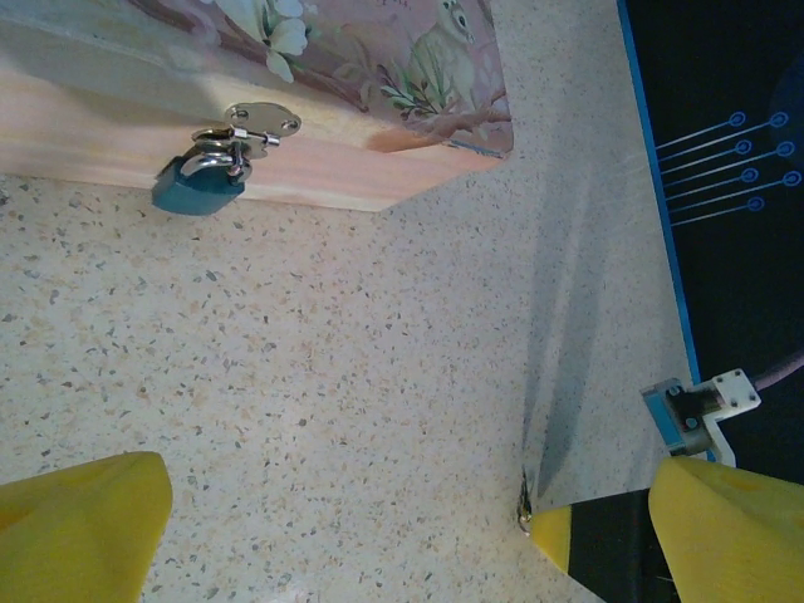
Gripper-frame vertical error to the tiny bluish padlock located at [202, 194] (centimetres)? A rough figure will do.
3 cm up.

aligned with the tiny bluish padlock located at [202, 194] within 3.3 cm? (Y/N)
N.

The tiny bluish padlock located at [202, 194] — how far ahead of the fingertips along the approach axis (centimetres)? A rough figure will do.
9 cm.

